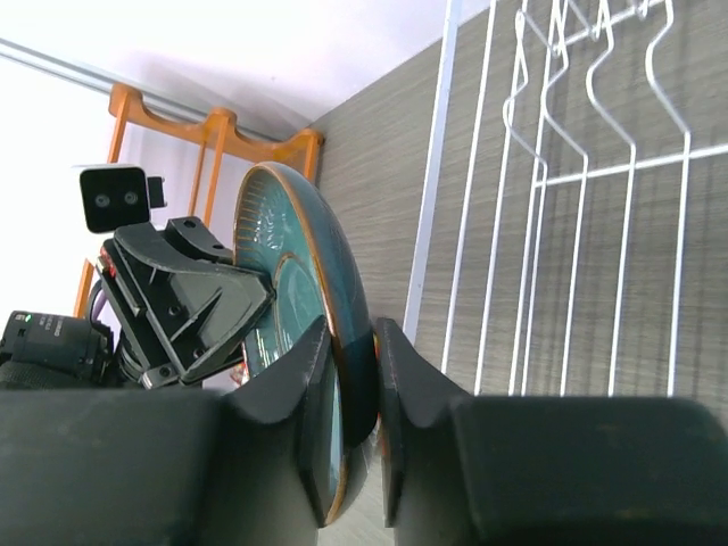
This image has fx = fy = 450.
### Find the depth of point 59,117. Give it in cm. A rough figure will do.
70 centimeters

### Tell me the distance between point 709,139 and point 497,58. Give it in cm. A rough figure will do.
22 centimeters

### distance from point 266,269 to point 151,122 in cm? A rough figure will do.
59 centimeters

